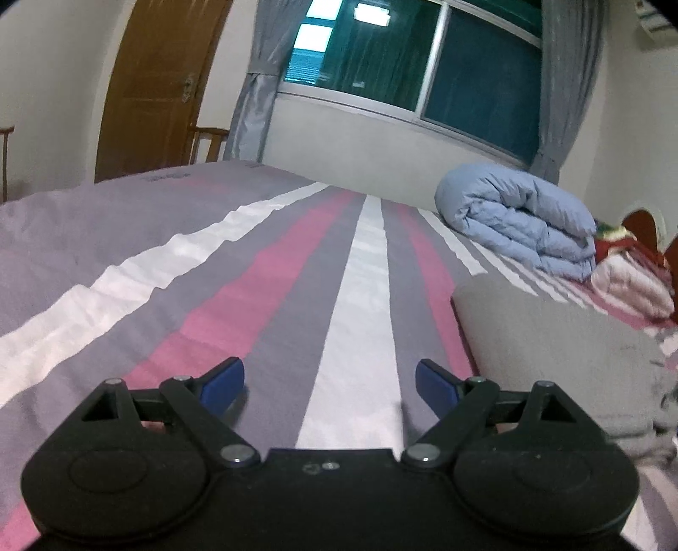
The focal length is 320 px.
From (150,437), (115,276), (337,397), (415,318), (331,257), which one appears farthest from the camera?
(331,257)

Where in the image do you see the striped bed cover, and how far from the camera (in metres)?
[237,280], 0.283 metres

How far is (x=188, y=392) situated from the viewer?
87 millimetres

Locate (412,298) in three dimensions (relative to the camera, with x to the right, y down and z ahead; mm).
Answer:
(91, 10, 344)

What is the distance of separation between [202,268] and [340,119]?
154.1cm

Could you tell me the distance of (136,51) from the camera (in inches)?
51.32

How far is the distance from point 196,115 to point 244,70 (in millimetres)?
382

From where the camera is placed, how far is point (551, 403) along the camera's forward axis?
7.7 centimetres

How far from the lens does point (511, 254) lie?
31.14 inches

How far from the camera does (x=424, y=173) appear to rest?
1.60 meters

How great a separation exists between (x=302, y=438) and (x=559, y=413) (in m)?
0.12

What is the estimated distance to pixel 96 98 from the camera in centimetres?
140.7

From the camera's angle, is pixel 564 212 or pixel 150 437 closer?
pixel 150 437

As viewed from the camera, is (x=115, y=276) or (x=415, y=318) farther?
(x=415, y=318)

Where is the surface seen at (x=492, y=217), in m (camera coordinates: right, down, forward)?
(0.460, -0.204, 0.800)

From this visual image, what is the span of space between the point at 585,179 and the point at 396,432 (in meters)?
2.21

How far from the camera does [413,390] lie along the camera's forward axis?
0.20 meters

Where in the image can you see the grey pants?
(551, 352)

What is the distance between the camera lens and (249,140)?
1490 millimetres
